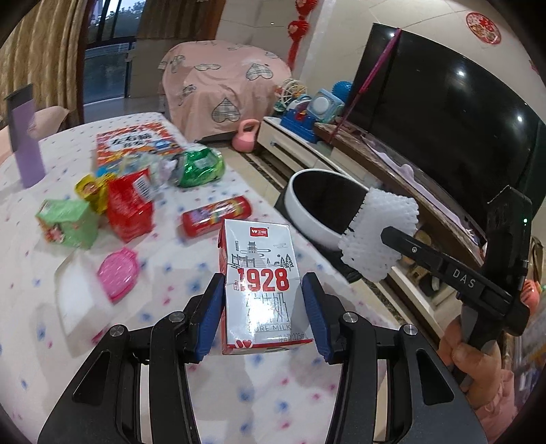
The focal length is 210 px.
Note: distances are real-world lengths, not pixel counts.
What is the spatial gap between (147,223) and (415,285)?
43.74 inches

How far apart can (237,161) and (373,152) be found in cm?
91.3

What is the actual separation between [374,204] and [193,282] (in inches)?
7.74

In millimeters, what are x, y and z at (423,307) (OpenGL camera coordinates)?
(769, -397, -729)

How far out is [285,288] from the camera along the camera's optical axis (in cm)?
11.4

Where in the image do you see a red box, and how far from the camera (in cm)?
(129,205), 19.6 cm

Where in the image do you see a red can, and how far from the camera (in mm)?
[216, 220], 253 mm

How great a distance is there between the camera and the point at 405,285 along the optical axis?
31.98 inches

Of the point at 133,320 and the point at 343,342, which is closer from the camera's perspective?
the point at 343,342

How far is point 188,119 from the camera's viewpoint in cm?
123.0

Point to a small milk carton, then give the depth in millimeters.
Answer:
(261, 277), 115 millimeters

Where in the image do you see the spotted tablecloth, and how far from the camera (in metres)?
(191, 259), 0.226 metres

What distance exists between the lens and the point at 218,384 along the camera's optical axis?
13.8 cm

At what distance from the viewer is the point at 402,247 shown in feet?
0.50

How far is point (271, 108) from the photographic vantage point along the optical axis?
1.42 m

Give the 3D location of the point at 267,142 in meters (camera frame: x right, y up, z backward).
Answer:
(0.034, 0.581, -1.417)

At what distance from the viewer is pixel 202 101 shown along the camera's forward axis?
46.74 inches

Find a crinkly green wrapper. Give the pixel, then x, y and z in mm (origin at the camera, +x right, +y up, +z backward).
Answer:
(201, 165), at (-99, 95, -325)

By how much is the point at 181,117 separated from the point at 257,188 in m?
0.76

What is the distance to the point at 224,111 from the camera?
1309mm

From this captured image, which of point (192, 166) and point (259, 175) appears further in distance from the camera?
point (259, 175)
